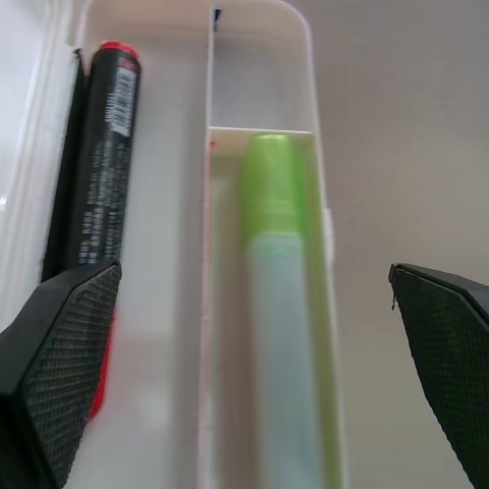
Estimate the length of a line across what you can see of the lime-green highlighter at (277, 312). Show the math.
True size ≈ 1.9 cm
Endpoints: (252, 314), (308, 310)
Apparent size = sqrt((308 - 252)^2 + (314 - 310)^2) = 56 px
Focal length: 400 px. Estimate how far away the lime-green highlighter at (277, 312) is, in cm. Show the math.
Distance = focal length * true size / apparent size = 400 * 1.9 / 56 = 13.6 cm
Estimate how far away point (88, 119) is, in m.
0.15
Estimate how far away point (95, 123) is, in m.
0.15
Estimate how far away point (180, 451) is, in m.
0.12
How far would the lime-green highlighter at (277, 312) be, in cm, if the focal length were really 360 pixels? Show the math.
Distance = focal length * true size / apparent size = 360 * 1.9 / 56 = 12.2 cm
